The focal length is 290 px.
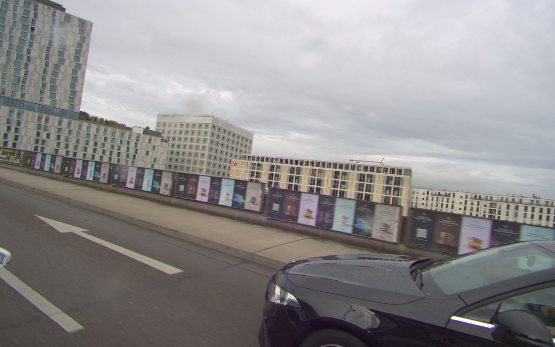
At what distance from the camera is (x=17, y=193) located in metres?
9.50

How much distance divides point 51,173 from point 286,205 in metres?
13.7

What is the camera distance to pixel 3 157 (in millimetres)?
17514

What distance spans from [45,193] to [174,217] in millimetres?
5571

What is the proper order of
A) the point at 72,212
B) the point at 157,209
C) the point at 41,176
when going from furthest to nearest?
the point at 41,176 > the point at 157,209 > the point at 72,212

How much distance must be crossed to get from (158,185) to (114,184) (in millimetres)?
2772

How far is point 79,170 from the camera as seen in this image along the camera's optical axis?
1357 centimetres

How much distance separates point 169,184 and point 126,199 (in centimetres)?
163

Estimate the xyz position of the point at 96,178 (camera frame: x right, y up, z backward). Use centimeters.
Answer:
(-822, 13, -1286)

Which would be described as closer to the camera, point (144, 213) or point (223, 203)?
point (144, 213)

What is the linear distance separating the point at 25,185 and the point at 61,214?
221 inches

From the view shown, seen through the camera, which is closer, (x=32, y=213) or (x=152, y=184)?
(x=32, y=213)

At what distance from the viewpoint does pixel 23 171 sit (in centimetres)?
1627

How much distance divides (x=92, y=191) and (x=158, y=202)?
3117 millimetres

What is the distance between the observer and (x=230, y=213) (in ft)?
30.8

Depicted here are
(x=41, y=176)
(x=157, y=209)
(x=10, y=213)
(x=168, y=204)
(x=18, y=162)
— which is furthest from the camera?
(x=18, y=162)

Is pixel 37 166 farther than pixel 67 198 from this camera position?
Yes

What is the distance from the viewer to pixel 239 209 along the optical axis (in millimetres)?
9258

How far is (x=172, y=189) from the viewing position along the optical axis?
34.8 ft

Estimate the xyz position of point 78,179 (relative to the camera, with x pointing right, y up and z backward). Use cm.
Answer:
(-959, 9, -1366)

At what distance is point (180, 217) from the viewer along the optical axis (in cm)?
827

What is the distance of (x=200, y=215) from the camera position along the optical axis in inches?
360

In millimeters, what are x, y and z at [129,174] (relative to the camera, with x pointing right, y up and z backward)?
(-6178, 263, -11842)
